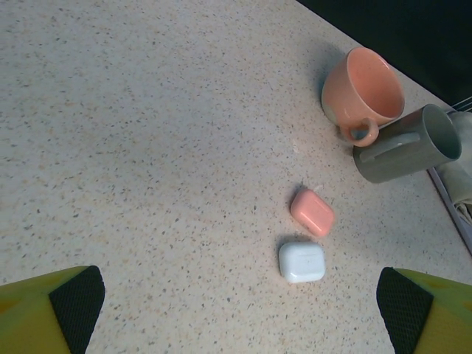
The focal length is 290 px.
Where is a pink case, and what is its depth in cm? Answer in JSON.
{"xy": [308, 209], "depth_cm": 35.3}
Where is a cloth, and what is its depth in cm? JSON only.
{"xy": [454, 173], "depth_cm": 51.2}
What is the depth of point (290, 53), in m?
0.46
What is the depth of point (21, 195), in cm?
24.0
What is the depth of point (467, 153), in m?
0.56
